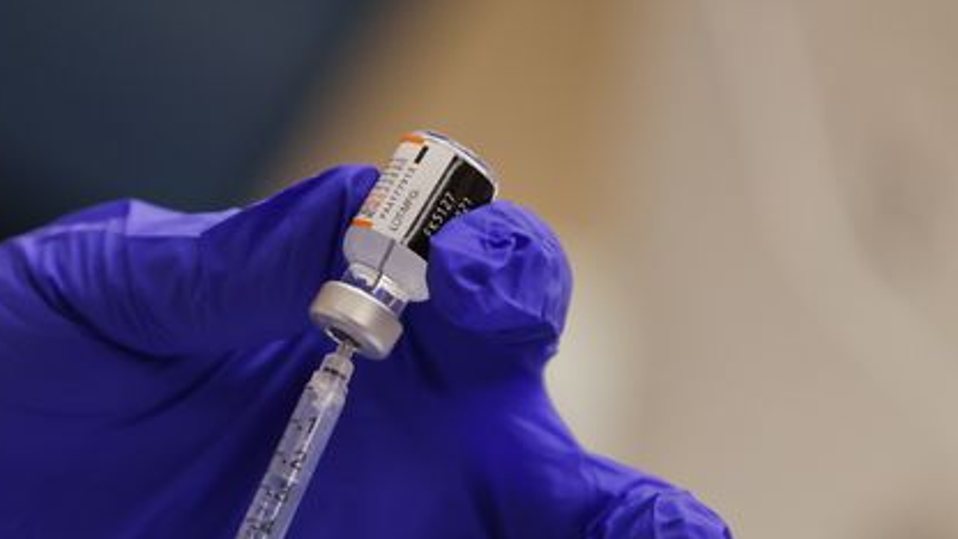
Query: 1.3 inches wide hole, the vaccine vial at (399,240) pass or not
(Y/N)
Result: Y
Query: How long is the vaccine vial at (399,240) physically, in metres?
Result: I'd put the vaccine vial at (399,240) at 0.039 metres.
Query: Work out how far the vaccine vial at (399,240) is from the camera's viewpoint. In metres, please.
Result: Roughly 0.710 metres.
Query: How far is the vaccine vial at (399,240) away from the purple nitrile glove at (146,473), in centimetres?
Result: Estimated: 9.4 centimetres.
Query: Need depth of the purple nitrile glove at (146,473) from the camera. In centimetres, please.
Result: Roughly 78.5 centimetres.
